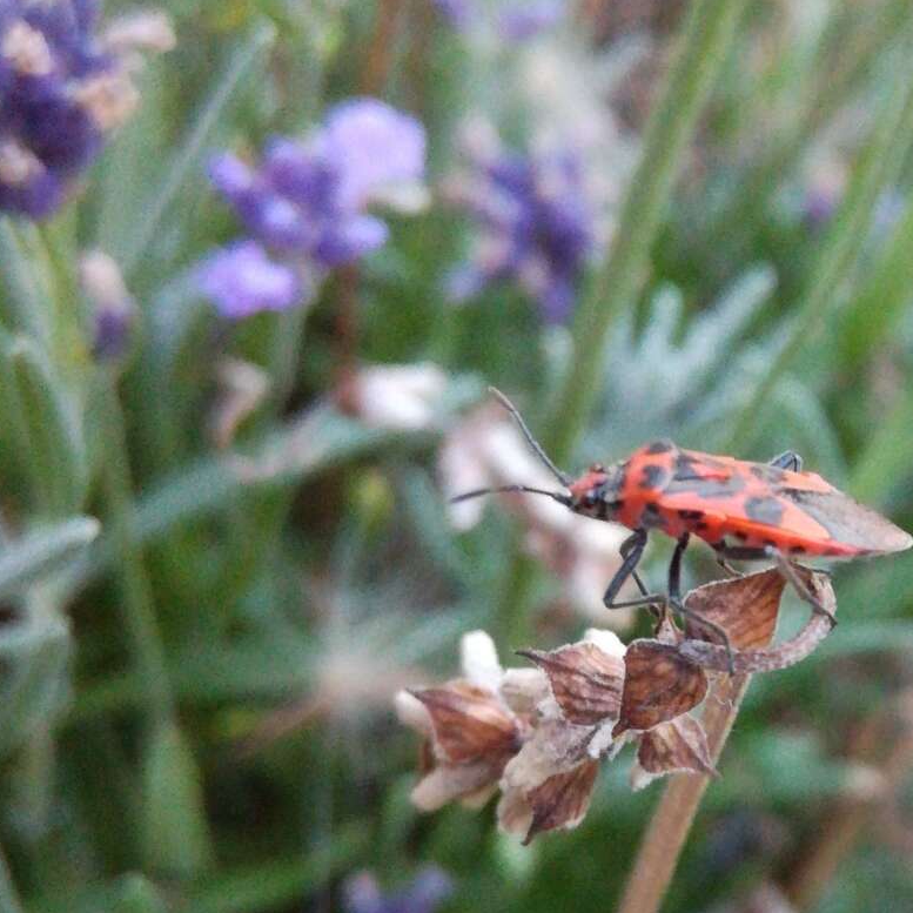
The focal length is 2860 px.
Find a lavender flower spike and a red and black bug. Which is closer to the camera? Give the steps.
Lavender flower spike: pixel (313, 205), depth ≈ 12.4 cm
Red and black bug: pixel (707, 508), depth ≈ 9.7 cm
Comparison: 9.7 < 12.4
Closer: red and black bug
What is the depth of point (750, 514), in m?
0.097
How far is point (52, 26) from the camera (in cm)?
10.7
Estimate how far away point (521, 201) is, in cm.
14.6
